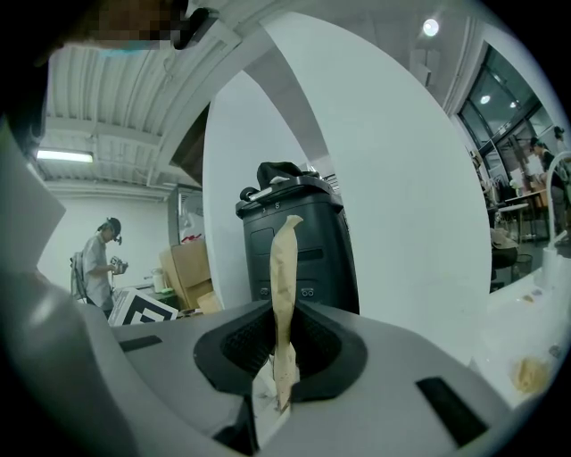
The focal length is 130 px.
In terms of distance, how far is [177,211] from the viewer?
1305 mm

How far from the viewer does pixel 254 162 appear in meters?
1.244

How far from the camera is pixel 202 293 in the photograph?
2.465 ft

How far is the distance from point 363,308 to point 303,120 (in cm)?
507.4

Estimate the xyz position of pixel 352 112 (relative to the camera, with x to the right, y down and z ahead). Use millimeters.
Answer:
(106, -185, 156)

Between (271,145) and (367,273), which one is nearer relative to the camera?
(367,273)

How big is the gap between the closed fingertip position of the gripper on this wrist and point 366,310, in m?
0.138

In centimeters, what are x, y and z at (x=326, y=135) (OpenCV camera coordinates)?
(6.7, -15.3, 18.2)

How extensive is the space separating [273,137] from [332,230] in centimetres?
185.5

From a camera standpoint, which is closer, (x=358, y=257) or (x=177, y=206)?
(x=358, y=257)

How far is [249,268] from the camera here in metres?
0.724

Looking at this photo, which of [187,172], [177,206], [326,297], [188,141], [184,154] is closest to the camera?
[326,297]

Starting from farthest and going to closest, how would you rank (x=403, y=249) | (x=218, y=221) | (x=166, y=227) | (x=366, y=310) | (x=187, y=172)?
(x=166, y=227) > (x=187, y=172) > (x=218, y=221) > (x=366, y=310) > (x=403, y=249)

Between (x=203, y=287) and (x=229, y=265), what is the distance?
0.762 feet

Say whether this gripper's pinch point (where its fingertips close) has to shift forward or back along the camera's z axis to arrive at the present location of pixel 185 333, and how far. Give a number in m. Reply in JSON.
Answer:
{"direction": "back", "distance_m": 0.062}

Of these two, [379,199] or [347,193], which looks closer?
[379,199]

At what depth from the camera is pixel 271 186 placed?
55.4cm

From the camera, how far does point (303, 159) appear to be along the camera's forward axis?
2779mm

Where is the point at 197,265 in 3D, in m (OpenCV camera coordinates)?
(-0.545, 0.213, 0.744)

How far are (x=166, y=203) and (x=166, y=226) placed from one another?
54.8cm

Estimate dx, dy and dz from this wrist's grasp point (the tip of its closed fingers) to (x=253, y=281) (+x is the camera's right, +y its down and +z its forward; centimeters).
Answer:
(-16.1, 21.9, 58.9)

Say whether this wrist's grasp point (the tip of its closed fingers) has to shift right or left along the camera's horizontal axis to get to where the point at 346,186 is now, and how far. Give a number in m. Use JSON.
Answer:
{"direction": "right", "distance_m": 0.092}

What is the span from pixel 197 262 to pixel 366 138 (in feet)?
3.120

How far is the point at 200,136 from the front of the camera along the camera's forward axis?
1423mm

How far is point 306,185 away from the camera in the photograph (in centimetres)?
53.2

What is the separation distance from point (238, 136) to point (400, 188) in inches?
56.10

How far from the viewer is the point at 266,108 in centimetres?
175.9
